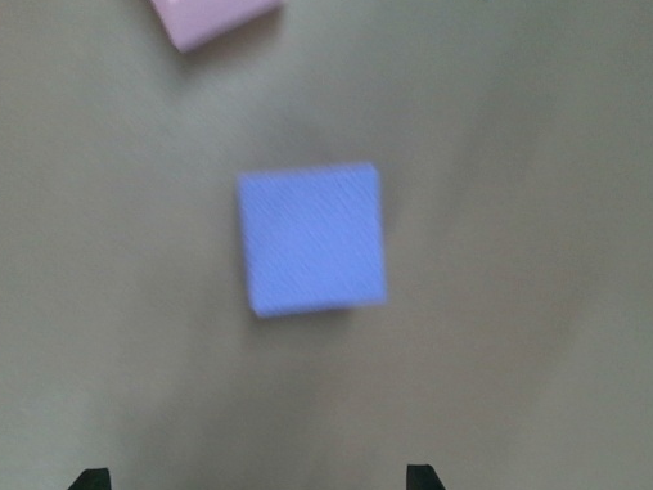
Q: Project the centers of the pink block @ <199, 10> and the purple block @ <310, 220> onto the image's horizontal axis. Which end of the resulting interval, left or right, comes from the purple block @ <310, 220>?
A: Right
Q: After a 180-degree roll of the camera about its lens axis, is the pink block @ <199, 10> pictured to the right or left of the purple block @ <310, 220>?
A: Right
